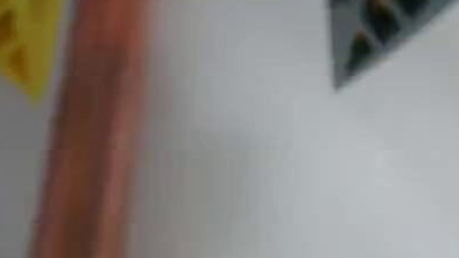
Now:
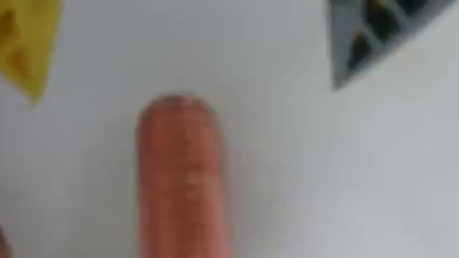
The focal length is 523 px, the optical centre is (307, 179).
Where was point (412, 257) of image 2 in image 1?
out of view
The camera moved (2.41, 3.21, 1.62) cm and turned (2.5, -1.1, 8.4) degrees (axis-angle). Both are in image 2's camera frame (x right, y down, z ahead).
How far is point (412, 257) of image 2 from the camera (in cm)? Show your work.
Same point in image 1: out of view, so can't triangulate
Depth ≈ 15.0 cm
